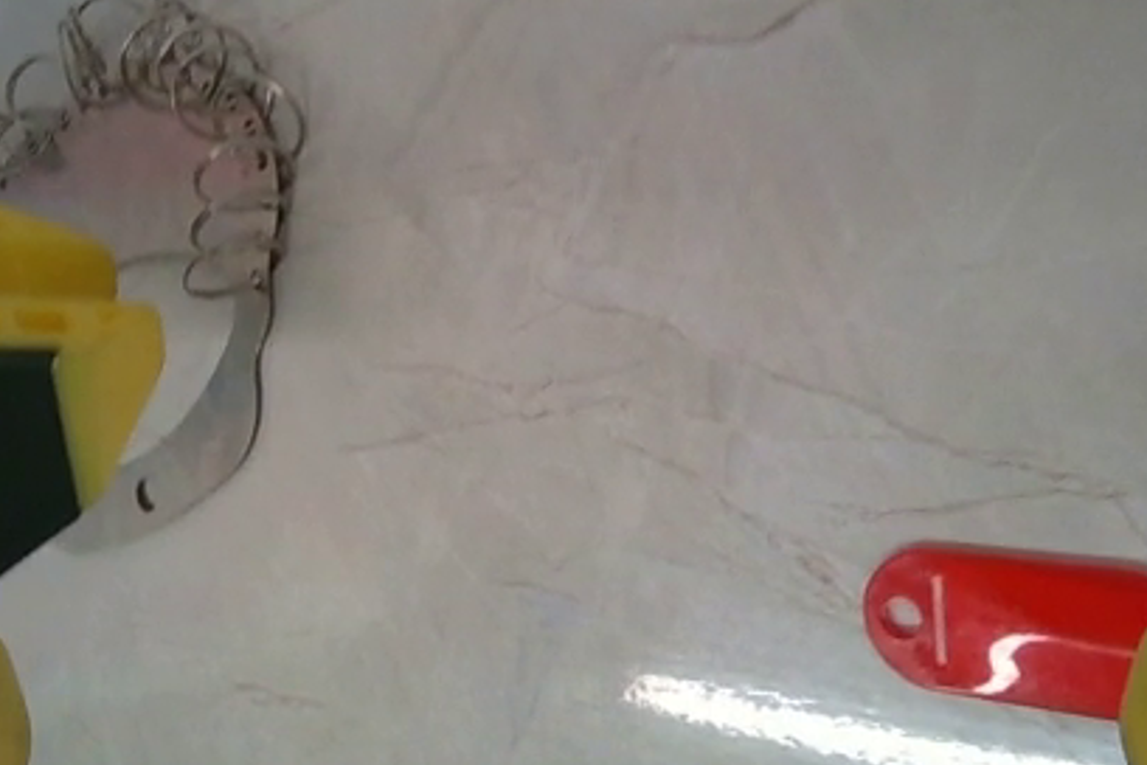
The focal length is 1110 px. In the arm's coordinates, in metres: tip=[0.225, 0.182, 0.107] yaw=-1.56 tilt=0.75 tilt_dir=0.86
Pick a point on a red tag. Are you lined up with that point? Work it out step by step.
Red tag: at (1019, 617)
Where the gripper would land, going straight down: (929, 494)
Error right in the image ≈ 0.014 m
Error up in the image ≈ -0.016 m
Image right, in the arm's axes = (cos(yaw), sin(yaw)) = (cos(-1.56), sin(-1.56)) = (0.011, -1.000)
Image up, in the arm's axes = (-sin(yaw), cos(yaw)) = (1.000, 0.011)
Move = error right · image right + error up · image up = 0.014 · (0.011, -1.000) + (-0.016) · (1.000, 0.011) = (-0.016, -0.014) m
Goal = tip + move = (0.225, 0.182) + (-0.016, -0.014) = (0.209, 0.168) m
Length of the move = √((-0.016)² + (-0.014)²) = 0.021 m
Lined up (within 0.02 m)? 0.021 ≥ 0.02, so no
